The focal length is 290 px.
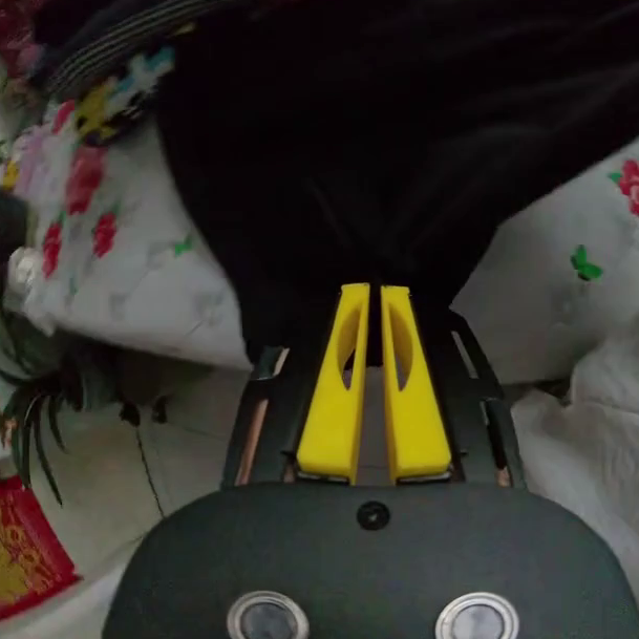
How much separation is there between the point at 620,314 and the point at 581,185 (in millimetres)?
171

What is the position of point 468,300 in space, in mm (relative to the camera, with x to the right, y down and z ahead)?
(166, -19, 300)

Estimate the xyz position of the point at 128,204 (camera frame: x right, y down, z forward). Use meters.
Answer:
(-0.383, -0.207, 0.490)

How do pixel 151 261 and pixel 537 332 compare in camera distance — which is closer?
pixel 537 332

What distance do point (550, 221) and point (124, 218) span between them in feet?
2.297

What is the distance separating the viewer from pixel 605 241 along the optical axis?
230 millimetres

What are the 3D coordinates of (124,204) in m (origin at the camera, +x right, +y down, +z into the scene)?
(-0.399, -0.210, 0.496)

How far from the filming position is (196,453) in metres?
1.743

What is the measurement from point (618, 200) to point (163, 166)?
716 millimetres

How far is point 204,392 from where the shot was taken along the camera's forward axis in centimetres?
169.1

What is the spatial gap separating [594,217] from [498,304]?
0.172 m

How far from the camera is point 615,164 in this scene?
0.211 meters

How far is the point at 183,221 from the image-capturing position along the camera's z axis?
1.426ft

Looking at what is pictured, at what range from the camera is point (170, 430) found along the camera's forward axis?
1.796 metres

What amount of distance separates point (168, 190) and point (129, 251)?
135 millimetres

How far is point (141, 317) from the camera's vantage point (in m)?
0.477

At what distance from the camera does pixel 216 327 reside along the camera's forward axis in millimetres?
418

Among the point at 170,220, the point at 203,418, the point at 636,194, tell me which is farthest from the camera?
the point at 203,418

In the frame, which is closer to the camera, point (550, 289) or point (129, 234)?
point (550, 289)

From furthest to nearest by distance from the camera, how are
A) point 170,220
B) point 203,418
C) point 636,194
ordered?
point 203,418, point 170,220, point 636,194

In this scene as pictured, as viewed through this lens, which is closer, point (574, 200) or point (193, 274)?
point (574, 200)

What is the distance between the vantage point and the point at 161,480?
6.141 feet

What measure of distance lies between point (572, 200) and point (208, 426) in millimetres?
1925
